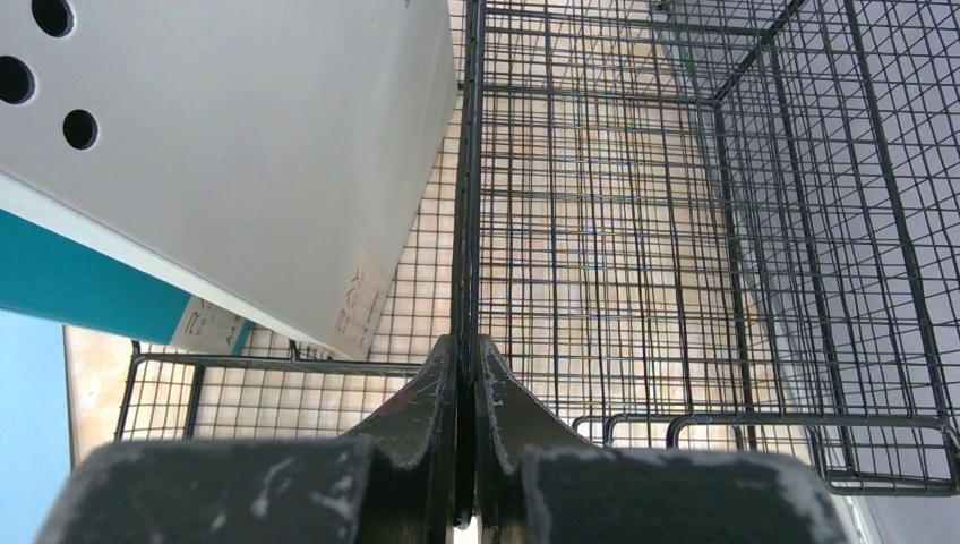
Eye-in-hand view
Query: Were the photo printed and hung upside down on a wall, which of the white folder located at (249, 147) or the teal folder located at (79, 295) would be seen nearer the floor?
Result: the white folder
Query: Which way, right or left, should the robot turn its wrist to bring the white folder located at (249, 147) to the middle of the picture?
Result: left
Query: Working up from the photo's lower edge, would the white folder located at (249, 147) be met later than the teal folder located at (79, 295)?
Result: yes
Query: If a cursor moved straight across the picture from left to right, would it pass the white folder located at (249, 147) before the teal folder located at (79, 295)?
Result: no
